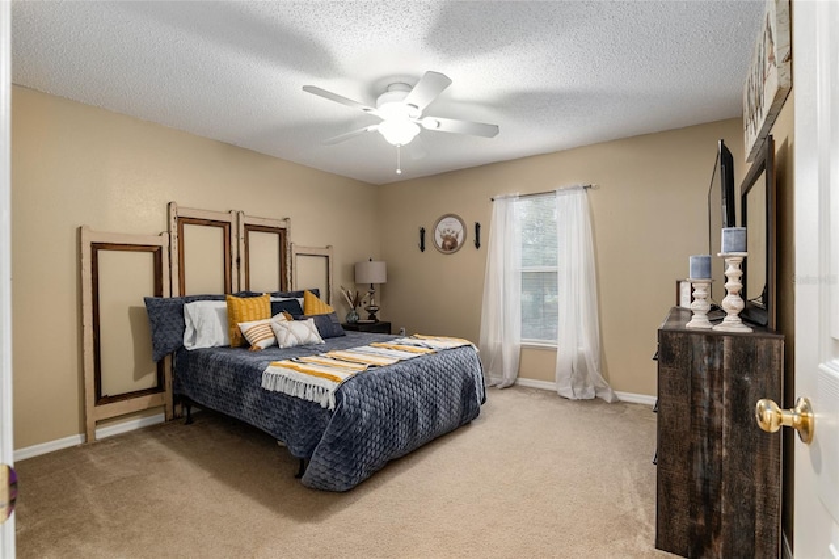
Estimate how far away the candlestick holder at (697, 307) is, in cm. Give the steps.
Edges: (699, 279), (699, 329)
True size ≈ 22.3 cm
Size in pixels = 329 - 279 = 50 px
Focal length ≈ 420 px
Distance = focal length * true size / size in pixels = 420 * 22.3 / 50 = 187.3 cm
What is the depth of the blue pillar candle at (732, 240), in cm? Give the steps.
Edges: (733, 226), (733, 253)
True size ≈ 11.3 cm
Size in pixels = 253 - 226 = 27 px
Distance = focal length * true size / size in pixels = 420 * 11.3 / 27 = 175.8 cm
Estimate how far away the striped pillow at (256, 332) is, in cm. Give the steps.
Edges: (243, 338), (272, 330)
True size ≈ 25.3 cm
Size in pixels = sqrt((272 - 243)^2 + (338 - 330)^2) = 30 px
Distance = focal length * true size / size in pixels = 420 * 25.3 / 30 = 354.2 cm
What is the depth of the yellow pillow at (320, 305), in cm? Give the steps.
Edges: (303, 310), (334, 311)
True size ≈ 32.8 cm
Size in pixels = sqrt((334 - 303)^2 + (311 - 310)^2) = 31 px
Distance = focal length * true size / size in pixels = 420 * 32.8 / 31 = 444.4 cm
